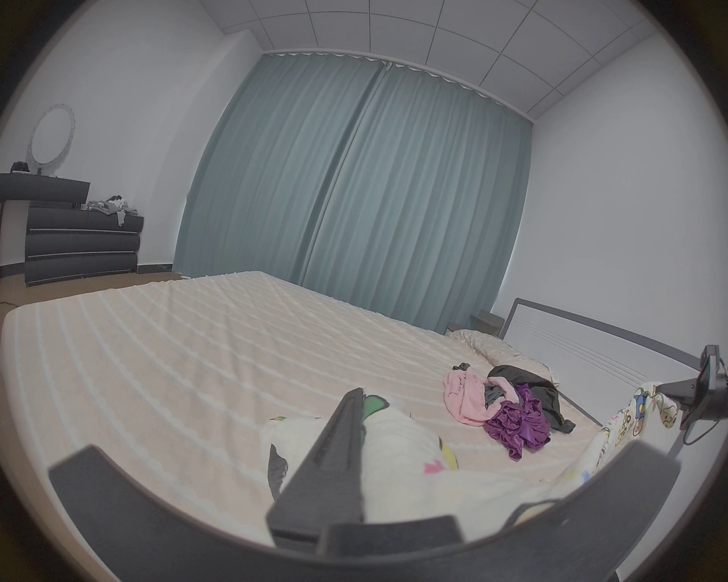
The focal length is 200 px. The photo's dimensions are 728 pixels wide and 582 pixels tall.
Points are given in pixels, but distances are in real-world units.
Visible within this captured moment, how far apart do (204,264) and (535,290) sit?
2916 millimetres

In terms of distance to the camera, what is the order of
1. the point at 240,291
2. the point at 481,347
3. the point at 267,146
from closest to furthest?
the point at 240,291, the point at 481,347, the point at 267,146

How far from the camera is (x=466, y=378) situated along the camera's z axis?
1.828ft

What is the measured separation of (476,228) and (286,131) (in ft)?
6.474

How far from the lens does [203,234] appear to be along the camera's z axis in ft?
5.222

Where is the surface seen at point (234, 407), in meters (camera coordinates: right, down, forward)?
(-0.226, 0.206, 0.277)

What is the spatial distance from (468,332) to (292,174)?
192.3cm

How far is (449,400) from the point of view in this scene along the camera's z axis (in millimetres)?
501

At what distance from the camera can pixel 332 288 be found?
1637 mm

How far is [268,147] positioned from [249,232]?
83.0cm

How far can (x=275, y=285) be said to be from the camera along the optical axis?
1.151 meters

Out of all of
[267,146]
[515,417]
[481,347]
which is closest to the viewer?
[515,417]

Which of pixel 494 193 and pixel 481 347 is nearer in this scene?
pixel 481 347

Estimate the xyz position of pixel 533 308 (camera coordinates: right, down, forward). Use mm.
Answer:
(1217, 125, 1133)

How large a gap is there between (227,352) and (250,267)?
1441 millimetres

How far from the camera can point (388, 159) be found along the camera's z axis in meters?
1.484

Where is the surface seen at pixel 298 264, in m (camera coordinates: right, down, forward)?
(-0.553, -0.229, 1.617)

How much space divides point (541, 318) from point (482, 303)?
68.5 centimetres

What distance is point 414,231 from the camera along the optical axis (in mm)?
1562

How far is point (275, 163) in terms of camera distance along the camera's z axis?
1.496 meters

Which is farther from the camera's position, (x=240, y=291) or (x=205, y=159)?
(x=205, y=159)

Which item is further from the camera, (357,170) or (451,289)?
(451,289)

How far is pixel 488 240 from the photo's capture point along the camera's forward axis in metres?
1.595
